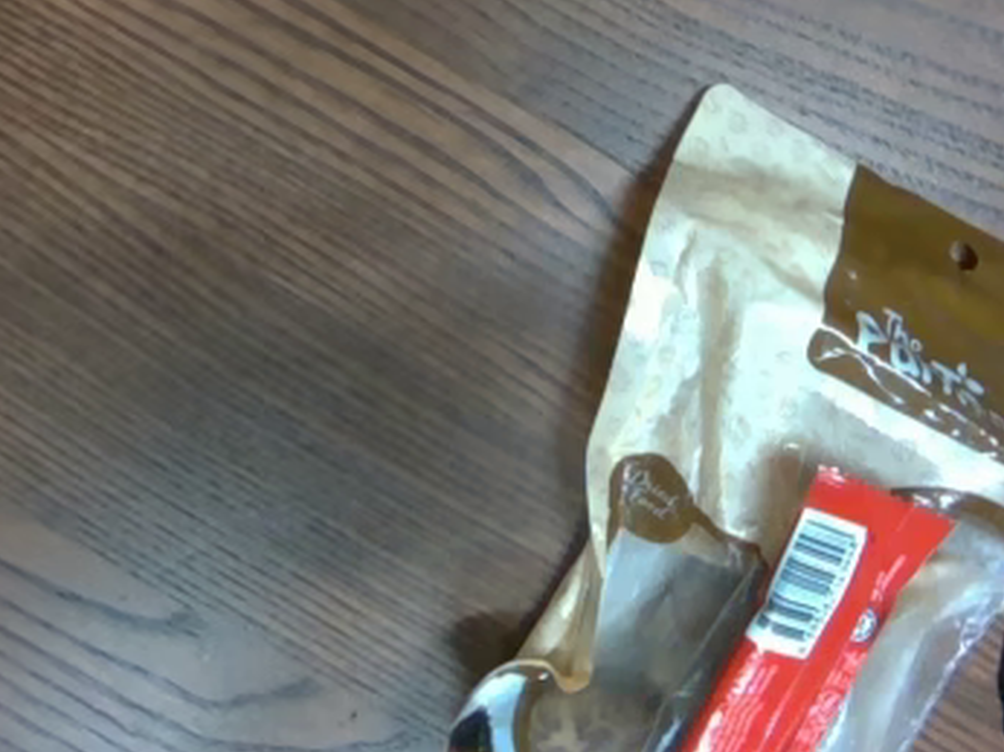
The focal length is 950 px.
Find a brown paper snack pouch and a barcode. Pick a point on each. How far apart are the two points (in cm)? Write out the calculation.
Brown paper snack pouch: at (851, 341), depth ≈ 21.2 cm
Barcode: at (828, 538), depth ≈ 20.3 cm
Offset in the image plane ≈ 4.3 cm
Depth offset = 21.2 - 20.3 = 0.9 cm
Total distance = √(offset in the image plane² + depth offset²) = √(4.3² + 0.9²) = 4.4 cm
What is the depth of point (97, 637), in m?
0.260
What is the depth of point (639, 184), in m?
0.245
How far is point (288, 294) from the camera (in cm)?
24.9
